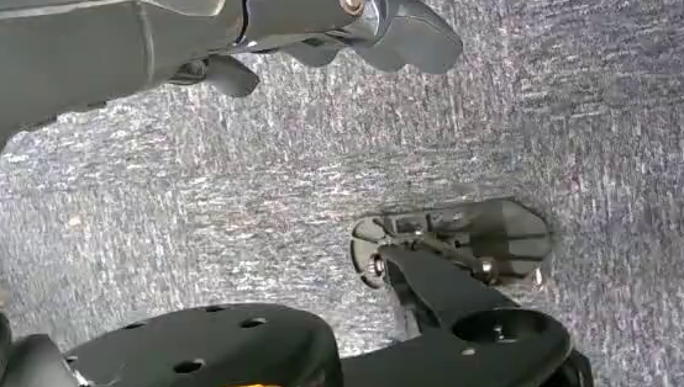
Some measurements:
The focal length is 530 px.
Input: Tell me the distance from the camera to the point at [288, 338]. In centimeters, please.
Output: Approximately 15.9 cm
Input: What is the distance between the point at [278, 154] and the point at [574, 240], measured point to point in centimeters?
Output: Approximately 35.4 cm
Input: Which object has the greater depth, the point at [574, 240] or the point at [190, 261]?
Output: The point at [190, 261]
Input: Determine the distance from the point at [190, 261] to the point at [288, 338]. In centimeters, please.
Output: Approximately 63.9 cm
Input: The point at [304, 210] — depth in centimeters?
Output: Approximately 66.8 cm
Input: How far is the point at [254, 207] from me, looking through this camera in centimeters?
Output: Approximately 69.8 cm
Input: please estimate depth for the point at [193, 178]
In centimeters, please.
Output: Approximately 73.0 cm
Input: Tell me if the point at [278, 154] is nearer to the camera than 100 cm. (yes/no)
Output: Yes
